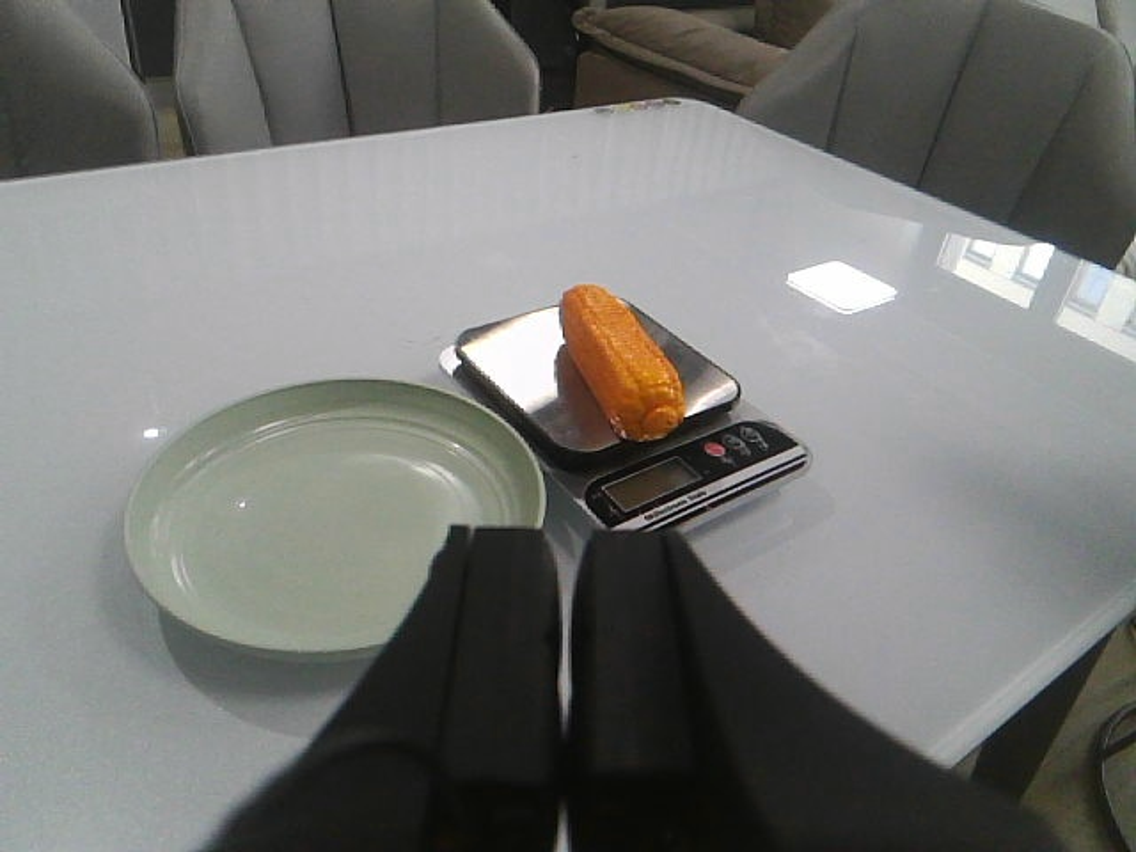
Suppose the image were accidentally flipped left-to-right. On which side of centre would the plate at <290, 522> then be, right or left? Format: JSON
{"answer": "right"}
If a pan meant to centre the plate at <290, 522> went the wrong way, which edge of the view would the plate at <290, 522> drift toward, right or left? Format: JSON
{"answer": "left"}
